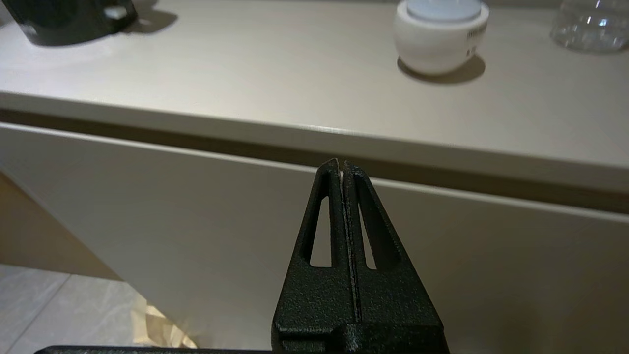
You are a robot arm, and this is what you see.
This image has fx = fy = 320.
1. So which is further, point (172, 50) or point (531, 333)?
Probably point (531, 333).
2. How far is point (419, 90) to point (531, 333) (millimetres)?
Looks like 361mm.
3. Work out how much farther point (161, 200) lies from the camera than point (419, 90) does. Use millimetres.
That's about 114mm.
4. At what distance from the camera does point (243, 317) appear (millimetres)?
Roughly 682mm from the viewpoint.
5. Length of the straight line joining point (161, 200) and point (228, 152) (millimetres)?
Around 147mm.
